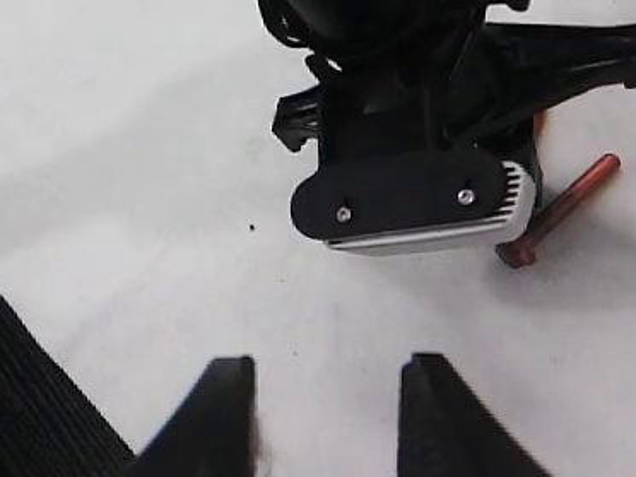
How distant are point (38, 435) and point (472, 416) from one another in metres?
0.37

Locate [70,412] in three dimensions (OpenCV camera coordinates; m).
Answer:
(-0.123, 0.086, 0.427)

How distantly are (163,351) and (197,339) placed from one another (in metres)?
0.02

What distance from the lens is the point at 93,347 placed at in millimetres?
441

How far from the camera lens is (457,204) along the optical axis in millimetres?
259

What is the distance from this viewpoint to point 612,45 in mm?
284

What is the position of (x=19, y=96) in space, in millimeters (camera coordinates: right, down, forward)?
(-189, -90, 530)

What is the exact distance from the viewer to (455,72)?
0.922 ft

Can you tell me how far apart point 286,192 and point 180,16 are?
153mm

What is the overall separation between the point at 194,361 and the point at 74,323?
2.95 inches

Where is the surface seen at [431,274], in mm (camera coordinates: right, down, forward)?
(54, 17, 402)

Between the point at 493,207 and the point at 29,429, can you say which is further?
the point at 29,429

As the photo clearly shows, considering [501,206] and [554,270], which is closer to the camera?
[501,206]

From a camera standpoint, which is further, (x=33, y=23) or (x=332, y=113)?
(x=33, y=23)

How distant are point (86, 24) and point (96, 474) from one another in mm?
285

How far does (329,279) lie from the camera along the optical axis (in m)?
0.42

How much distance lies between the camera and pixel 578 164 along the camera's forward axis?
0.40 metres

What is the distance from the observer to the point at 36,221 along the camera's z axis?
0.49m

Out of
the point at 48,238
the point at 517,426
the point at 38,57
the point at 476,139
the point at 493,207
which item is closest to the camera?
the point at 493,207

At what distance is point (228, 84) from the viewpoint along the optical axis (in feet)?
1.59

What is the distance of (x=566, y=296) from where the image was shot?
37.9 centimetres

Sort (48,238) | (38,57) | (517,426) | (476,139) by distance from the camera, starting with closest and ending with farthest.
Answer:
(476,139)
(517,426)
(48,238)
(38,57)

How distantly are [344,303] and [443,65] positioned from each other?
16.0 cm
